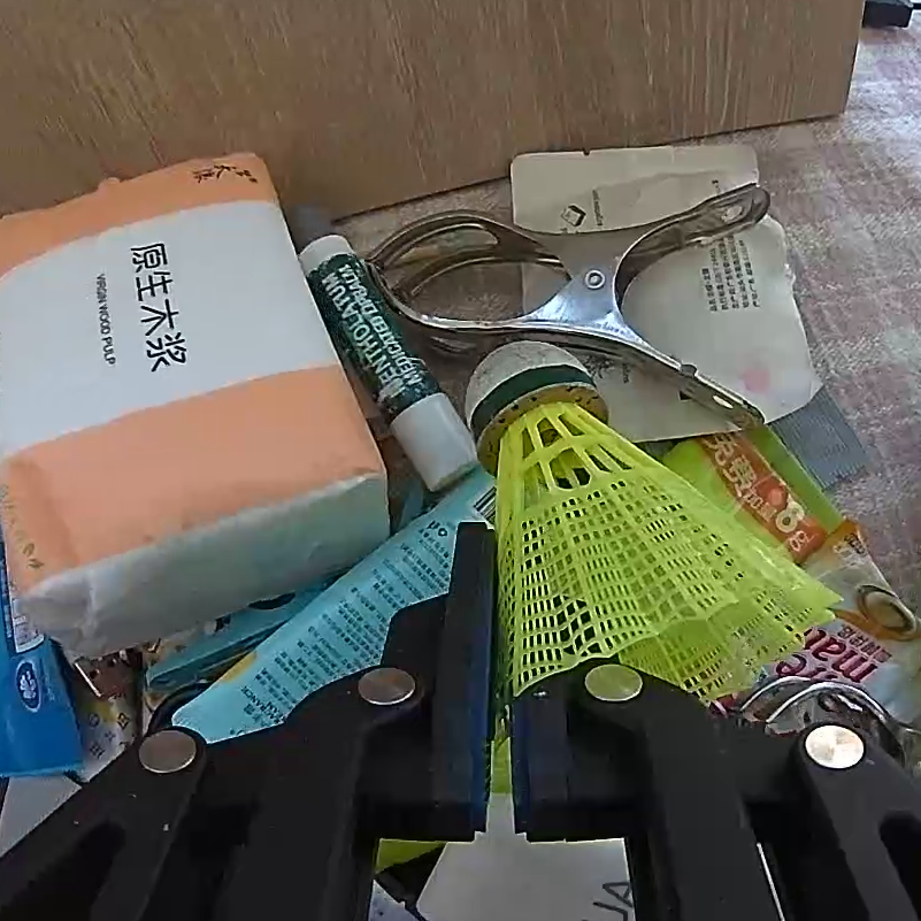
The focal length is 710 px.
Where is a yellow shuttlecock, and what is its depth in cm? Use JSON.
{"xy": [618, 557], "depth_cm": 10.8}
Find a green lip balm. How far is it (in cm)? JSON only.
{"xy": [376, 350], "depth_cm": 16.6}
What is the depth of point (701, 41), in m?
0.185
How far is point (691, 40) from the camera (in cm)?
18.4
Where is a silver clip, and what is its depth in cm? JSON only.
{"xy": [572, 298], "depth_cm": 16.6}
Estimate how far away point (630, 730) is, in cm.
7.0
